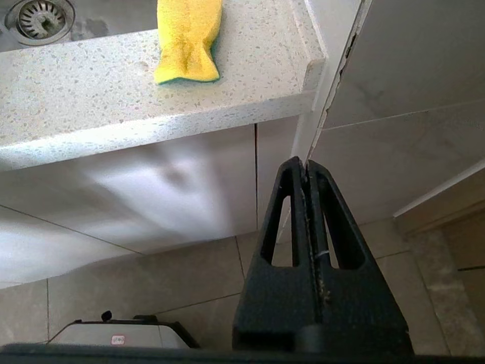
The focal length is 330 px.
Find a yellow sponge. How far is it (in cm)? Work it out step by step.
Location: (189, 18)
Edges: (159, 41), (212, 42)
Apparent size = √((212 - 159)² + (42 - 41)²) = 53 px
Actual size ≈ 4.9 cm
Distance = focal length × actual size / apparent size = 330 × 4.9 / 53 = 30.5 cm
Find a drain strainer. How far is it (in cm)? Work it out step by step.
Location: (39, 20)
Edges: (5, 22), (73, 22)
Apparent size = 73 - 5 = 68 px
Actual size ≈ 12.5 cm
Distance = focal length × actual size / apparent size = 330 × 12.5 / 68 = 60.7 cm
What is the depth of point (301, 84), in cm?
30.3
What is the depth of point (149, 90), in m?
0.305
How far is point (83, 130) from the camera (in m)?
0.293
